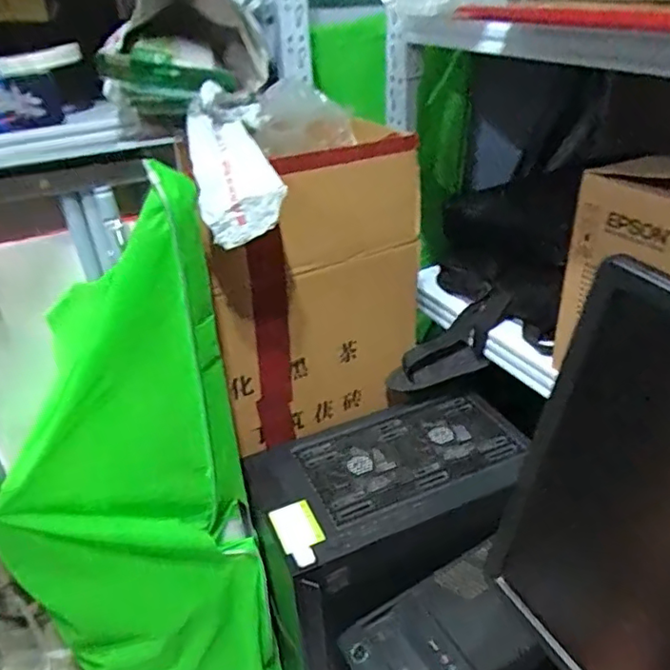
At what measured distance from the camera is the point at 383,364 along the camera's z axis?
909mm

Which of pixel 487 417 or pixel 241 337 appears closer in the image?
pixel 241 337

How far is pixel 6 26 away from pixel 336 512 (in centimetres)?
83.0

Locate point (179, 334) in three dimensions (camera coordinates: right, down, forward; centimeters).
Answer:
(-17.1, -0.1, 65.5)

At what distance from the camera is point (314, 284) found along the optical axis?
79.9 centimetres

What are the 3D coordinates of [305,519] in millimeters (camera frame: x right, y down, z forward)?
(-37, 229, 743)

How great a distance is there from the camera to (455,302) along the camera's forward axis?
101.1cm

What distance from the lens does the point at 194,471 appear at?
0.74 m

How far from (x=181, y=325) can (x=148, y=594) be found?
1.190ft

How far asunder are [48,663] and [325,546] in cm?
59.4

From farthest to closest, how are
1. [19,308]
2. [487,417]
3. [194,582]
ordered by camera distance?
[487,417], [194,582], [19,308]

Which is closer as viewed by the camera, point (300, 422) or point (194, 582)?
point (194, 582)

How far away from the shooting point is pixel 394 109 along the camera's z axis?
3.098 feet

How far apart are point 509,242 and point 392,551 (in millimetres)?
495

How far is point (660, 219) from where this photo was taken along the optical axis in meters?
0.60

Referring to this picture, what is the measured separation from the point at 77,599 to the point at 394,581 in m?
0.39

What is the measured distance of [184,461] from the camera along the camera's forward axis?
2.381 ft

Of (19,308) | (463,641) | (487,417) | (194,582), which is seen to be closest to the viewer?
(19,308)

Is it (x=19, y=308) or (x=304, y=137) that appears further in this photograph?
(x=304, y=137)

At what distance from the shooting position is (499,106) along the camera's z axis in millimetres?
931

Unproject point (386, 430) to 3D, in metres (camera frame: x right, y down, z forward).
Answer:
(0.077, 0.142, 0.887)

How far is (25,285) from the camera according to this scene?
612mm

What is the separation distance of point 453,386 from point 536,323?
0.15 m
